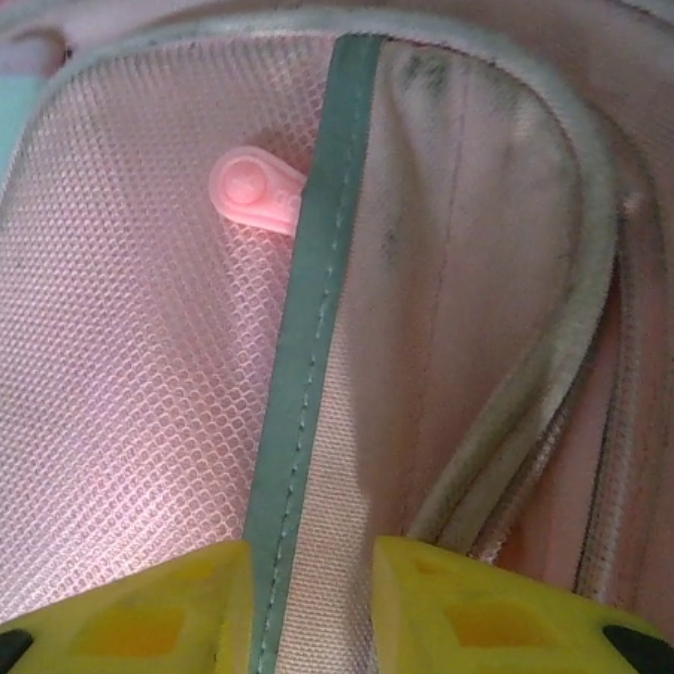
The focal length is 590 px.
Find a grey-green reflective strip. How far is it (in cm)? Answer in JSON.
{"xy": [306, 316], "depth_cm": 9.5}
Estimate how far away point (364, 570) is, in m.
0.092
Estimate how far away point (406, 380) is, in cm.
9.5
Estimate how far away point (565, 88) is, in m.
0.084
